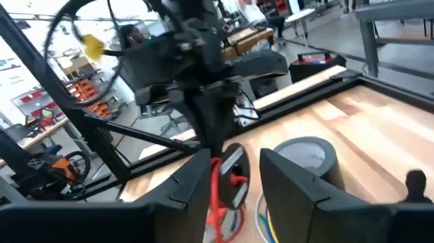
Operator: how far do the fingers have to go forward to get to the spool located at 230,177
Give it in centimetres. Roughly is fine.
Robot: 8 centimetres
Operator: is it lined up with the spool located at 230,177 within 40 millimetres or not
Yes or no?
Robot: no
